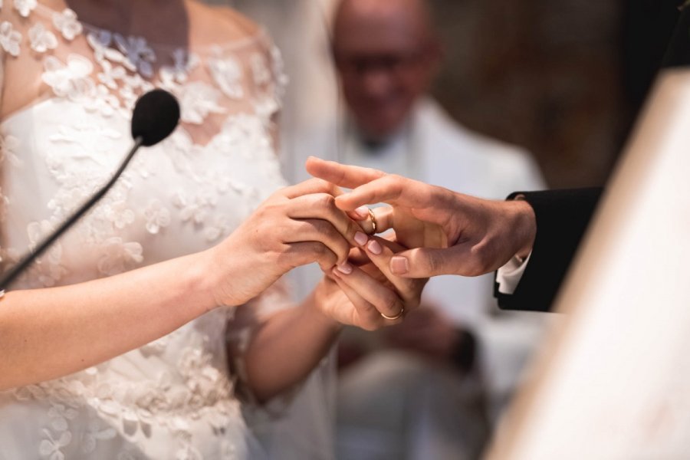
How far away from the viewer does the black suit sleeve sit? 39.0in.
What's farther from the viewpoint: the surface at x=674, y=392 or the surface at x=116, y=150? The surface at x=116, y=150.
How far does the white shirt cuff lie from the point of view of this shot? 39.7in.
